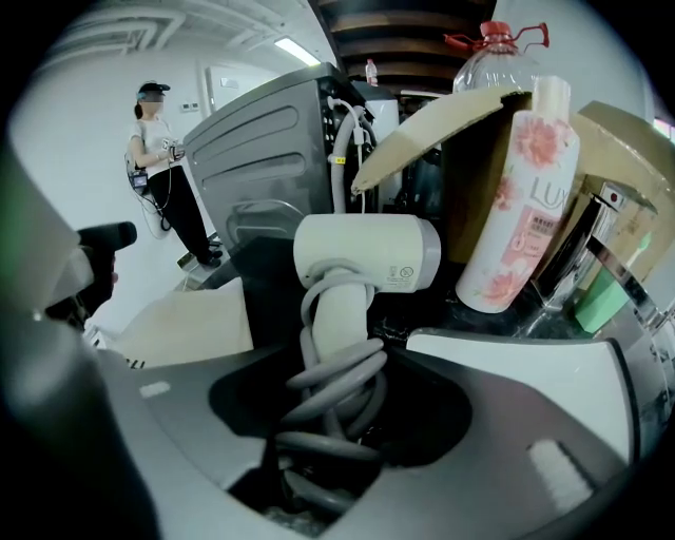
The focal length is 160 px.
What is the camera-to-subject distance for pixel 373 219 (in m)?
0.116

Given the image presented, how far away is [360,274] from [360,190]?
114mm

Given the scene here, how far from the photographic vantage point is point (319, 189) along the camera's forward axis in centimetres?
31.1

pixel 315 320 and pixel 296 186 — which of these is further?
pixel 296 186

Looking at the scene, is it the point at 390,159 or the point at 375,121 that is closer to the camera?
the point at 390,159

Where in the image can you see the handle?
(340, 301)

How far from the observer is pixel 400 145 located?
175mm

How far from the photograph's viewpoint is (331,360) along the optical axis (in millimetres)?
70

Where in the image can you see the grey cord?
(327, 385)

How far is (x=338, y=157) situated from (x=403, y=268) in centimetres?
26.4

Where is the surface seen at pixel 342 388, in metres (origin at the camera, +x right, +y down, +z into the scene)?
(0.001, 0.054, 0.060)

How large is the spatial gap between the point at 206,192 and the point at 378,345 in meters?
0.635

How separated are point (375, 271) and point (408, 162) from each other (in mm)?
107

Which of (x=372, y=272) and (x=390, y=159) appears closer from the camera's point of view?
(x=372, y=272)

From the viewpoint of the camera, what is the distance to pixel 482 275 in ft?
0.382

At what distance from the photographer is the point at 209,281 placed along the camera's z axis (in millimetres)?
199

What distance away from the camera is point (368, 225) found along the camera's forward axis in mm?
113

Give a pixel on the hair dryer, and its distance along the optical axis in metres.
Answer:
(364, 250), 0.109 metres

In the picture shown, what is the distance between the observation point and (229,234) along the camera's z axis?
49.8 cm

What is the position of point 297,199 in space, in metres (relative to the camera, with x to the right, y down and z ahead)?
(-0.096, -0.152, 0.341)
